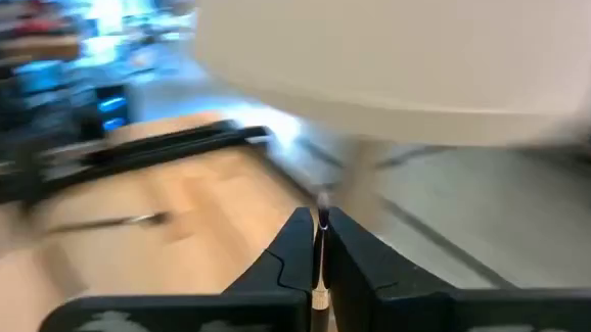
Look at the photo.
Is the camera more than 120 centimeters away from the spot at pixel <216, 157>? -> no
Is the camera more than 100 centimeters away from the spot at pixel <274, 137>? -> no
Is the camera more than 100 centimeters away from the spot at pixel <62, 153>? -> no
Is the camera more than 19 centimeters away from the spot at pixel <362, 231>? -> no
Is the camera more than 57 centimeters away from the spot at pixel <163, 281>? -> no
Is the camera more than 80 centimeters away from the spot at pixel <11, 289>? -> no
